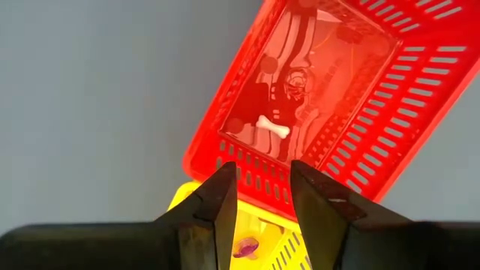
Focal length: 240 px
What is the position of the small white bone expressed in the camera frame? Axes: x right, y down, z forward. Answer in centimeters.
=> (3.0, -0.3, 18.0)
